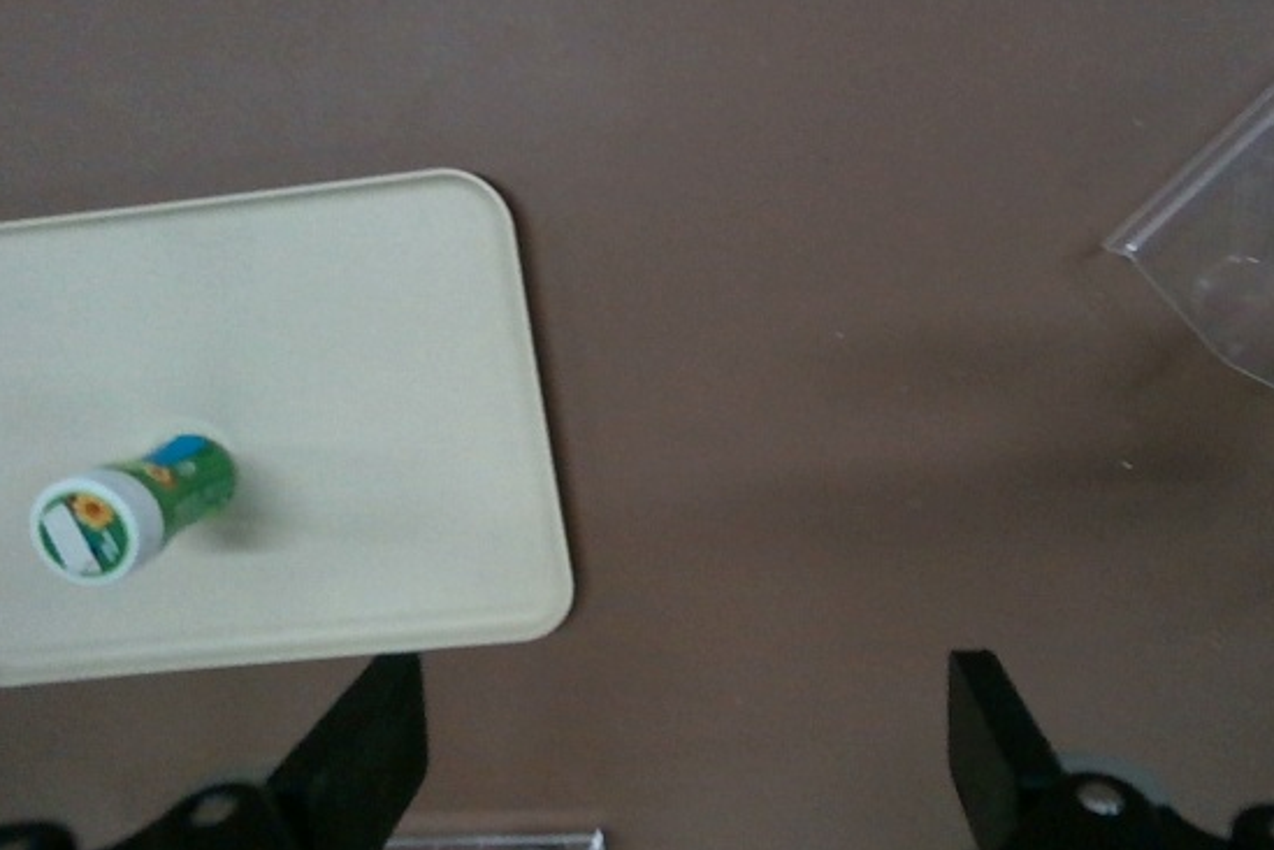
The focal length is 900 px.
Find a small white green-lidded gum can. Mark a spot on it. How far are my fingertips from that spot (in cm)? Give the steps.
Where the fingertips would meet: pixel (690, 657), depth ≈ 15.5 cm
Small white green-lidded gum can: pixel (103, 521), depth ≈ 42.9 cm
Forward = object depth − fingertip depth = 42.9 − 15.5 = 27.4 cm
Right of the fingertips ≈ -30.2 cm
Down from the fingertips ≈ 3.0 cm
Total distance = √(forward² + right² + down²) = √(27.4² + (-30.2)² + 3.0²) = 40.9 cm
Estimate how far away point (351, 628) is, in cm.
52.4
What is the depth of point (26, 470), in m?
0.512
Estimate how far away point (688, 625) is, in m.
0.517
